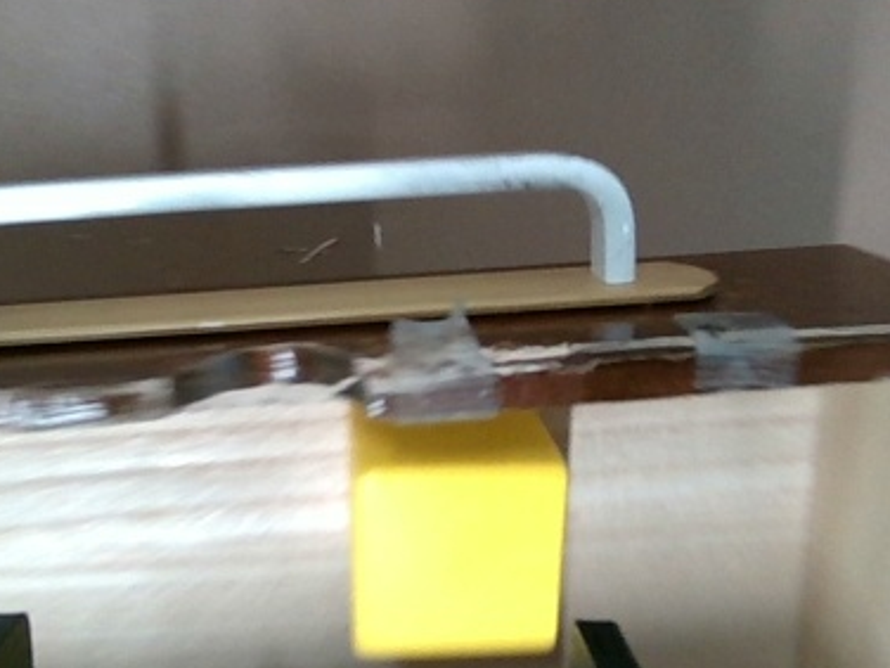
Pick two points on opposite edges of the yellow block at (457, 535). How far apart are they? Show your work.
Real span ≈ 5.2 cm
Opposite edges: (353, 535), (562, 535)
Apparent span = 562 - 353 = 209 px
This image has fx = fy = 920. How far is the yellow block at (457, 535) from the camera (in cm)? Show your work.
Distance = focal length × real span / apparent span = 920 × 5.2 / 209 = 22.9 cm
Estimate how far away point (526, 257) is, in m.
0.38
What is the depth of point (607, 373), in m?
0.20
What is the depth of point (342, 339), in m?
0.21
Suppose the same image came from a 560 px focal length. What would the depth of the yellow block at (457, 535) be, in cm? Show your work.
Distance = focal length × real span / apparent span = 560 × 5.2 / 209 = 13.9 cm
